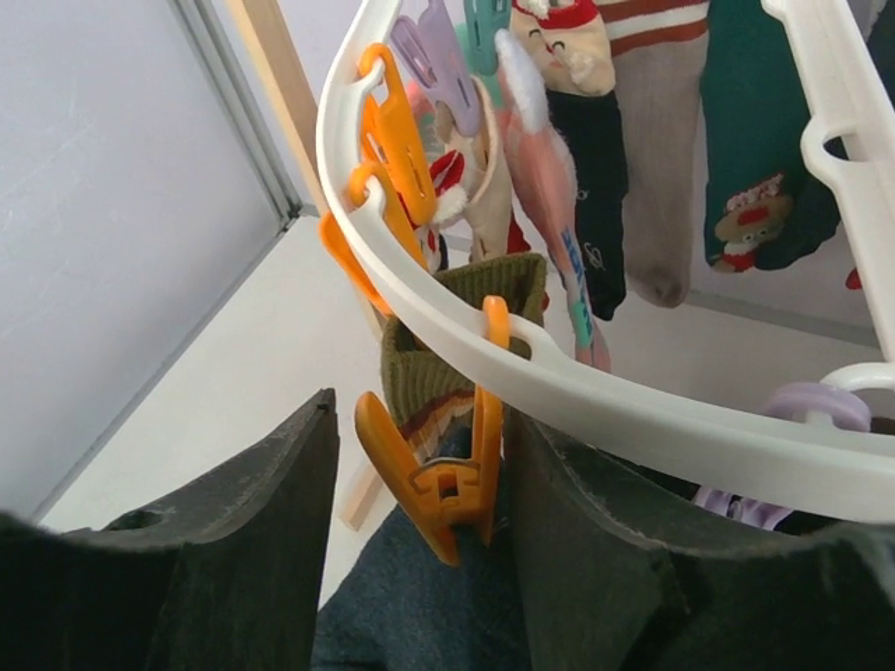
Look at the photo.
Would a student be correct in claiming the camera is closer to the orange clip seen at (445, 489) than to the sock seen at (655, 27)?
yes
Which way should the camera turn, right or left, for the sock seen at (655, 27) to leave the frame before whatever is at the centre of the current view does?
left
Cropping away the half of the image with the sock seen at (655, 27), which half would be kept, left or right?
left
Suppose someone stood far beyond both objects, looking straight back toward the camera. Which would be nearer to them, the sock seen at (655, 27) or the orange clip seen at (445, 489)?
the sock
